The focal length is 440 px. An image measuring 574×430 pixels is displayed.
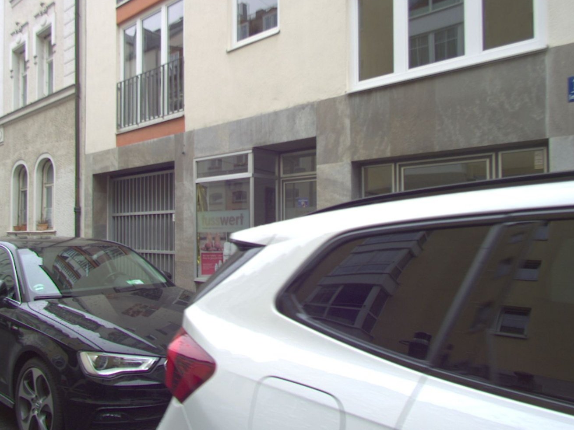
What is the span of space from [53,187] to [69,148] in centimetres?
170

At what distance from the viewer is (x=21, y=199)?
497 inches

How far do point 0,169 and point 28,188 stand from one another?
2.27 meters

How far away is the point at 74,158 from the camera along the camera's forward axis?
33.7ft

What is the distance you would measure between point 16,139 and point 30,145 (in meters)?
1.08

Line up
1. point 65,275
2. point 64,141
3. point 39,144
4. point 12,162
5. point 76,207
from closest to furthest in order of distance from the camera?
point 65,275 < point 76,207 < point 64,141 < point 39,144 < point 12,162

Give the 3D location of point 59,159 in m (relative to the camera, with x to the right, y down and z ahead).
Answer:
(-5.83, -1.37, 10.68)

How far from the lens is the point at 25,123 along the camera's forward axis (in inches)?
472

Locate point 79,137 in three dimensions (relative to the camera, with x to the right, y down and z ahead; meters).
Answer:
(-5.01, -1.81, 10.08)

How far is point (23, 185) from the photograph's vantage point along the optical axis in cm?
1269

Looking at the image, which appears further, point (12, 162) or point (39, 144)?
point (12, 162)

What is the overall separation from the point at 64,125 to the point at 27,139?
84.3 inches

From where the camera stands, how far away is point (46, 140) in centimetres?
1112

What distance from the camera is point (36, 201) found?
11.5 m

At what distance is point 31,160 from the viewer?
11.6 m

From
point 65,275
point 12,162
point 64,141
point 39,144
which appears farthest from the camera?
point 12,162

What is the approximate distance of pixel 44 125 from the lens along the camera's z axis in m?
11.2

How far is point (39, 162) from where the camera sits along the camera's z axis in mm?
11486

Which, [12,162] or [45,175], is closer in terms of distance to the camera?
[45,175]

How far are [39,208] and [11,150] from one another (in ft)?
7.75

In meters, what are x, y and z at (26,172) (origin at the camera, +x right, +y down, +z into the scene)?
(-7.52, -1.20, 11.89)

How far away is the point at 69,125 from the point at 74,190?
1635mm

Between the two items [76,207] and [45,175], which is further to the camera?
[45,175]
